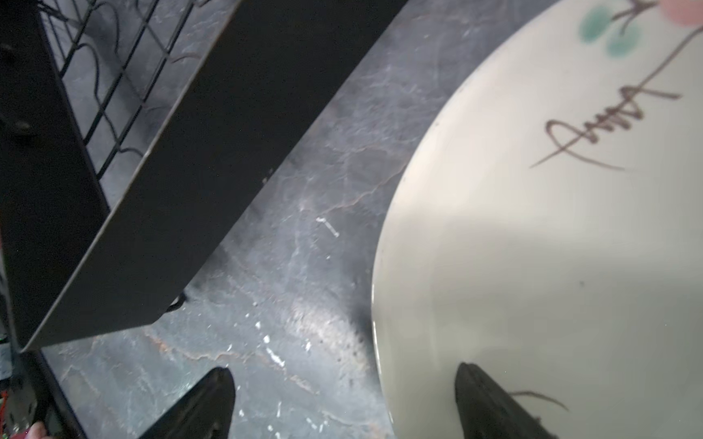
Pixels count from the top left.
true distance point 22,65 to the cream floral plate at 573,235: 0.38m
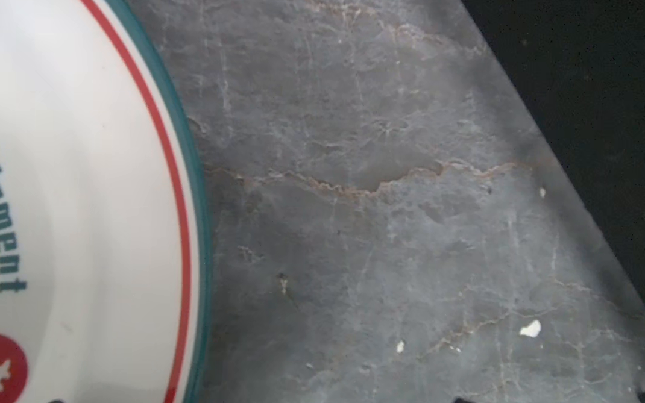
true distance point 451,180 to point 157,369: 0.12m
